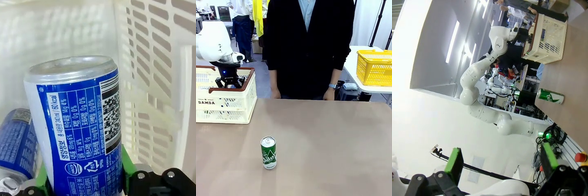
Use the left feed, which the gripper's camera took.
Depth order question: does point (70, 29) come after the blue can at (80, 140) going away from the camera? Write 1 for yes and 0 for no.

1

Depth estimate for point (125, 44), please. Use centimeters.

Point (125, 44) sits about 21.7 cm away.

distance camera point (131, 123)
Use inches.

Approximately 9.4 in.

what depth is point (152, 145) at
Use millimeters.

Somewhere near 185 mm.

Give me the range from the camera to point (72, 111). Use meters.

Around 0.084 m.

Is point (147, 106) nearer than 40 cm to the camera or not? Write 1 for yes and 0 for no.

1

